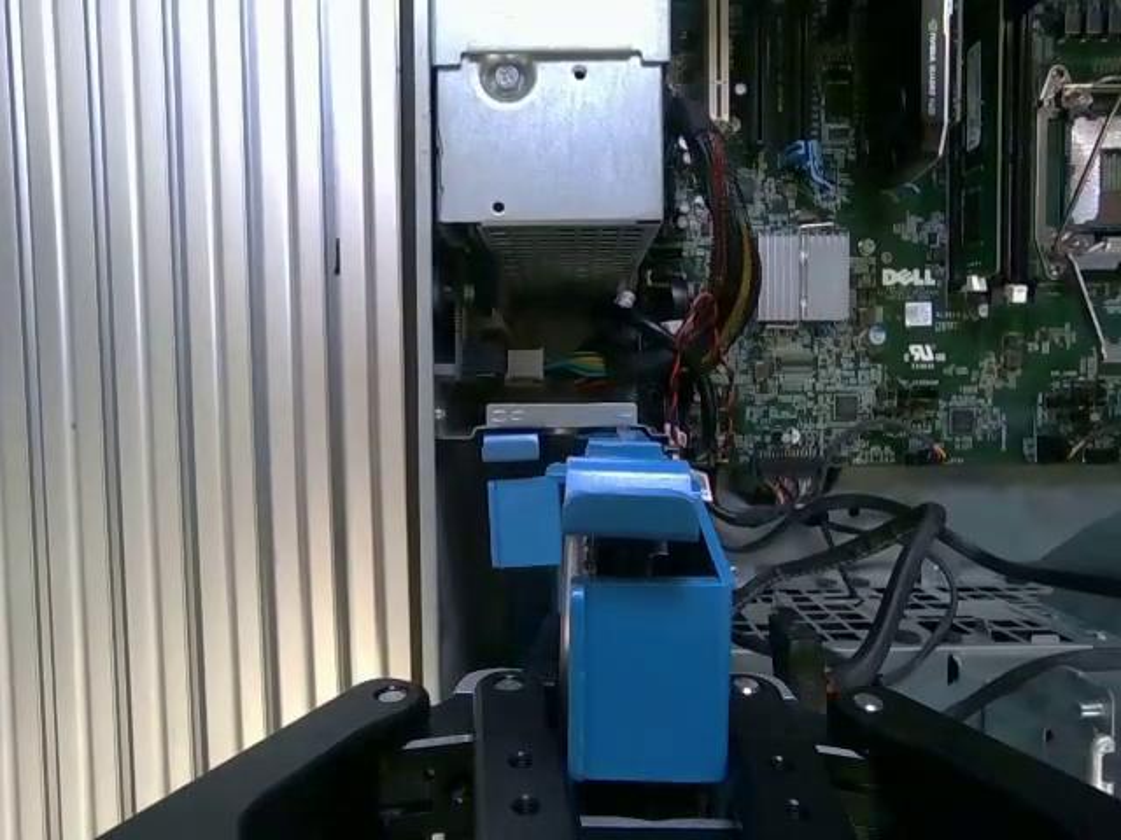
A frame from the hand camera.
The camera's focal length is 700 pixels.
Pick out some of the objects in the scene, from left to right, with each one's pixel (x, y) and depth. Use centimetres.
1. silver metal power supply: [550, 137], 19.2 cm
2. black cable: [641, 322], 27.2 cm
3. black cable: [712, 165], 26.7 cm
4. black cable: [759, 515], 33.6 cm
5. silver heat sink: [804, 272], 33.2 cm
6. black cable: [818, 487], 33.7 cm
7. black cable: [862, 667], 15.6 cm
8. black cable: [936, 637], 26.5 cm
9. green motherboard: [955, 331], 34.0 cm
10. black cable: [1015, 571], 31.9 cm
11. black cable: [1095, 658], 22.7 cm

